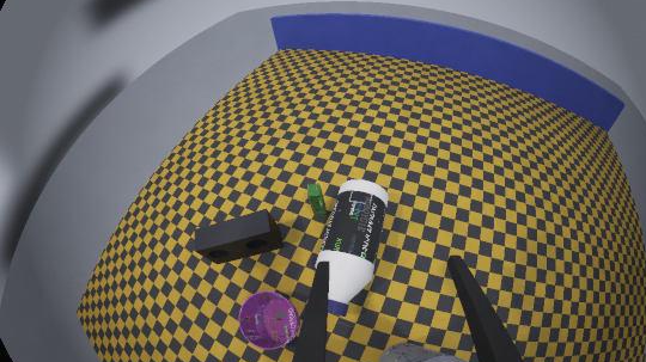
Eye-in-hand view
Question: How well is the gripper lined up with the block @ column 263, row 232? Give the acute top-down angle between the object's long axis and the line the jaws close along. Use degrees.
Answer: 18

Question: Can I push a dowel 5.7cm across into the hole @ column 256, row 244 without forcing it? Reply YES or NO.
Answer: NO

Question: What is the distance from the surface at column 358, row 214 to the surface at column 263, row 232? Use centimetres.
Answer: 10.4

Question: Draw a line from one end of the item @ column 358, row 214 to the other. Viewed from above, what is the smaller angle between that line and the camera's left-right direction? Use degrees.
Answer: 73

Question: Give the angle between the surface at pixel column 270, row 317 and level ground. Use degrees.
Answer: 0

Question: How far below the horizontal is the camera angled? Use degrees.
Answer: 54

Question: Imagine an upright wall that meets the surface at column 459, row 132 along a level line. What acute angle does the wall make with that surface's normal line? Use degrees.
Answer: 0

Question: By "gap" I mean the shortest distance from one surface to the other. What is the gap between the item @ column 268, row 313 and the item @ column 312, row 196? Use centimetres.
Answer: 11.2

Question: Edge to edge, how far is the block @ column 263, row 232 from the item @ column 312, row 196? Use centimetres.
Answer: 5.0

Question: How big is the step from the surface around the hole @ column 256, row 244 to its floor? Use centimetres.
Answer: 0.7

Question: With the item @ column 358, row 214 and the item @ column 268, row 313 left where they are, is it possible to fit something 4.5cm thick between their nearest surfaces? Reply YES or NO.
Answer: NO

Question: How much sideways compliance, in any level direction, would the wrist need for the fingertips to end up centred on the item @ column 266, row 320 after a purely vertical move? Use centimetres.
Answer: 11.6

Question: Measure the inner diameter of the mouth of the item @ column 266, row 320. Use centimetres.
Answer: 6.2

